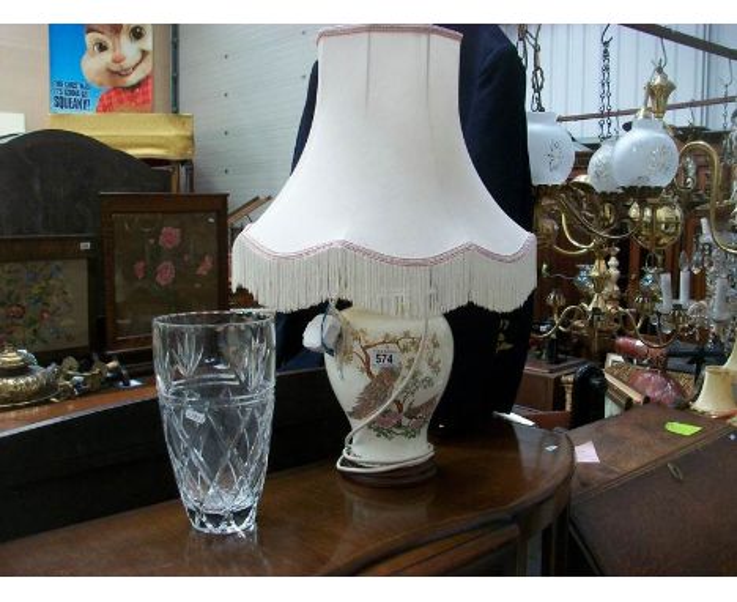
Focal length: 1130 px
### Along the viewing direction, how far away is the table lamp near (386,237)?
1.35 m

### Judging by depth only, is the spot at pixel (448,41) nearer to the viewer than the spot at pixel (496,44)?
yes

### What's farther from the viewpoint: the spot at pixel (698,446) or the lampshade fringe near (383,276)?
the spot at pixel (698,446)

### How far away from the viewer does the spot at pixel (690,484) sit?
1.73 m

